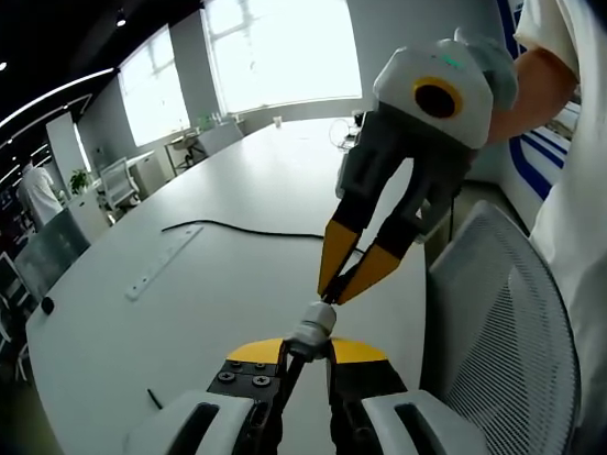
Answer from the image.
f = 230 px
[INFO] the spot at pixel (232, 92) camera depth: 246.4 cm
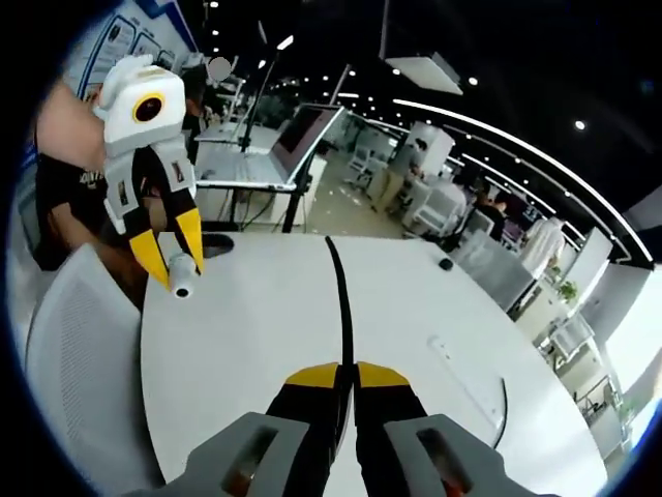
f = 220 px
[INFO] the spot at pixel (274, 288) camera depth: 44.0 cm
